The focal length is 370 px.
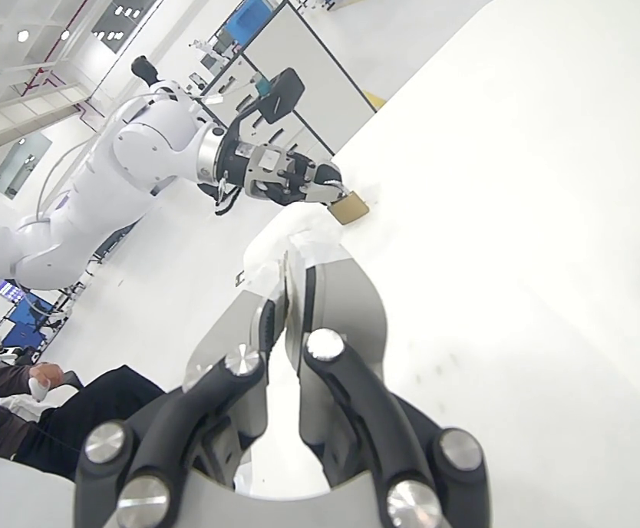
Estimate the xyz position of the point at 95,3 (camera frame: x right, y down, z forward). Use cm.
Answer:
(-347.3, -412.9, 503.0)

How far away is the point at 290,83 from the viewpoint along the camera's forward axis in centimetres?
40.3

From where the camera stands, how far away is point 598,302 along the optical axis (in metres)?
0.235

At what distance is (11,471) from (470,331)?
56.3 centimetres

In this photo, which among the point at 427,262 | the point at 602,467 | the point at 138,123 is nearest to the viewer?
the point at 602,467

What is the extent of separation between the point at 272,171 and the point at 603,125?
1.023ft

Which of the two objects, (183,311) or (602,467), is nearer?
(602,467)

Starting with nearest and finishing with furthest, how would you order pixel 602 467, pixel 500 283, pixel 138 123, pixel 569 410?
pixel 602 467, pixel 569 410, pixel 500 283, pixel 138 123

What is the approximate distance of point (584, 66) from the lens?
1.183 feet

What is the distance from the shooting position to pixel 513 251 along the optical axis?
29.8 cm

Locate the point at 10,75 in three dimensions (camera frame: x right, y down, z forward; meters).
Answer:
(-4.663, -2.893, 4.662)

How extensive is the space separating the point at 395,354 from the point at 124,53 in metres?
6.936

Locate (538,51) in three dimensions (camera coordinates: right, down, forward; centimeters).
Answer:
(24.3, -23.5, 42.5)

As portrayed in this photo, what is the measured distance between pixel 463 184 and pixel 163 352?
259.1 cm

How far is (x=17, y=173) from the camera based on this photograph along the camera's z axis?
4.924 metres

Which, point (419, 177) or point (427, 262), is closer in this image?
point (427, 262)

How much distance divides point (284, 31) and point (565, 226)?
2291 millimetres

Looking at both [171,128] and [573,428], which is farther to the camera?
[171,128]

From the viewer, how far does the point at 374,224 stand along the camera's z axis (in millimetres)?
448

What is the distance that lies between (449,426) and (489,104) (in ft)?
1.161

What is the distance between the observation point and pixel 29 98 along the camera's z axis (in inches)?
194.33

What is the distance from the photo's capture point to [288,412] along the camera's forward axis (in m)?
0.356

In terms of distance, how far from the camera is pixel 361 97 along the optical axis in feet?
8.200
